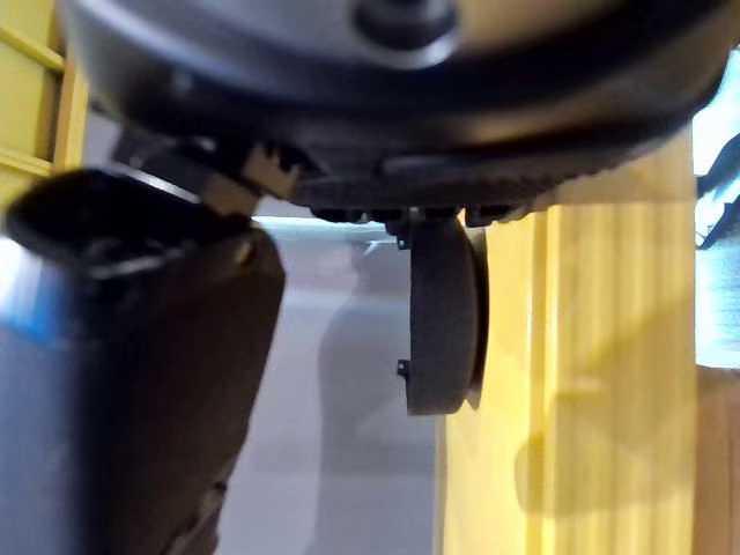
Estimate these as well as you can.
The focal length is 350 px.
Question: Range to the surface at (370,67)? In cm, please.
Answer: ~4.6 centimetres.

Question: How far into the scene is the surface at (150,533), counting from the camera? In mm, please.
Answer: ~58 millimetres.

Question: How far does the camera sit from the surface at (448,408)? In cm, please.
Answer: ~17.4 centimetres.

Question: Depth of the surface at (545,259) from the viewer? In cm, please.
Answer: ~9.6 centimetres.

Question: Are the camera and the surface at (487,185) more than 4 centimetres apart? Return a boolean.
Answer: True

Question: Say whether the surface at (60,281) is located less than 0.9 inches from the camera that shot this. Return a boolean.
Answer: False

